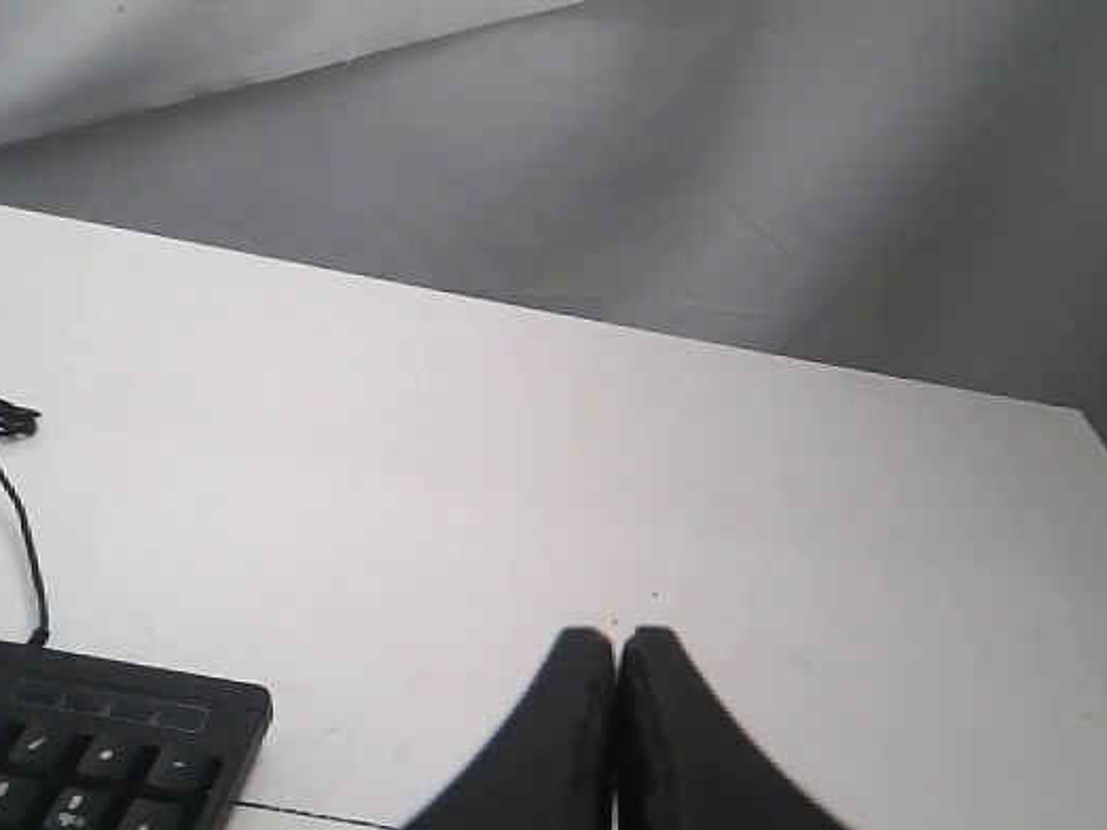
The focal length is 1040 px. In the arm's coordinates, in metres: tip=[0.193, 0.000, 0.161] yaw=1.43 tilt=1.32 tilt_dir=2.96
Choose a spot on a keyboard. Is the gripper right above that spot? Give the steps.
Keyboard: at (81, 773)
Going straight down, the gripper lands: below the image
Error right in the image ≈ -0.116 m
Error up in the image ≈ 0.111 m
Image right, in the arm's axes = (cos(yaw), sin(yaw)) = (cos(1.43), sin(1.43)) = (0.140, 0.990)
Image up, in the arm's axes = (-sin(yaw), cos(yaw)) = (-0.990, 0.140)
Move = error right * image right + error up * image up = -0.116 * (0.140, 0.990) + 0.111 * (-0.990, 0.140) = (-0.126, -0.099) m
Target = tip + move = (0.193, 0.000) + (-0.126, -0.099) = (0.067, -0.099) m
Distance to move = sqrt((-0.126)^2 + (-0.099)^2) = 0.160 m
Lined up (within 0.02 m)? 0.160 >= 0.02, so no
